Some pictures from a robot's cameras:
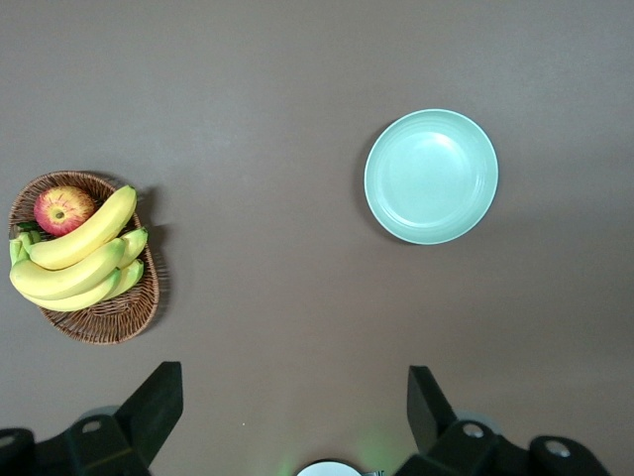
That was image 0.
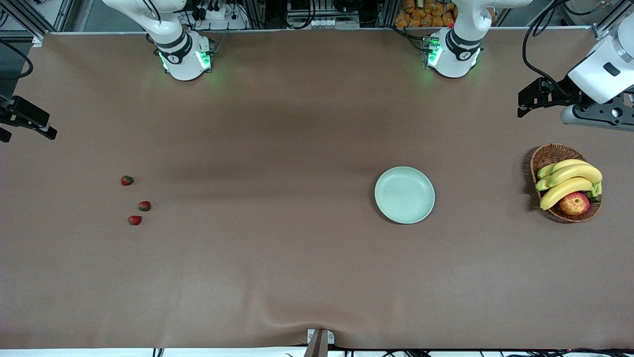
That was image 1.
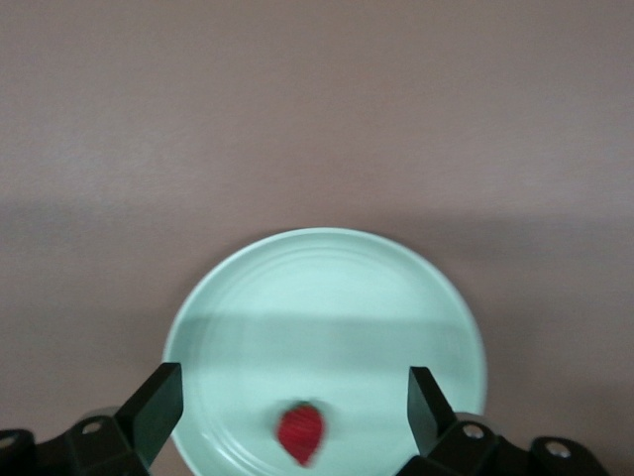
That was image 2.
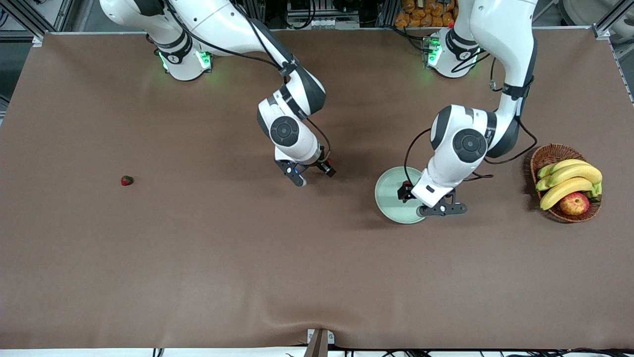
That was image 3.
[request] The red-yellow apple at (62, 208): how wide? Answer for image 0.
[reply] 7.7 cm
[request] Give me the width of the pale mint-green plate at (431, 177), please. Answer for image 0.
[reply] 20.2 cm
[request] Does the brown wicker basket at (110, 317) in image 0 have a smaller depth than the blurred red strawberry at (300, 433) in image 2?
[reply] no
